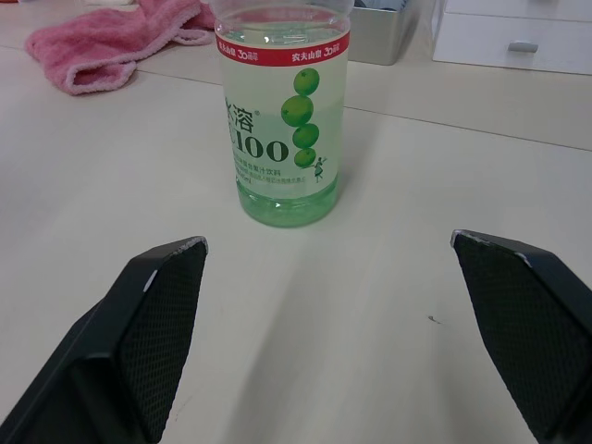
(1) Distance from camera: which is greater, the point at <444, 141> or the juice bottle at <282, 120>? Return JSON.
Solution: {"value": "point at <444, 141>"}
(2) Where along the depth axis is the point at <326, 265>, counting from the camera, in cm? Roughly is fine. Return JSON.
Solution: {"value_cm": 19}
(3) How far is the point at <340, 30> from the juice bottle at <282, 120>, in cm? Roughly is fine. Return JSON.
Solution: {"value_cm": 4}
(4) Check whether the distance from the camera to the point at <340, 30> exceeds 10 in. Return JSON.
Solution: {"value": false}
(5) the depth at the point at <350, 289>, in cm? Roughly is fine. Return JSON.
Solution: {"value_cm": 18}
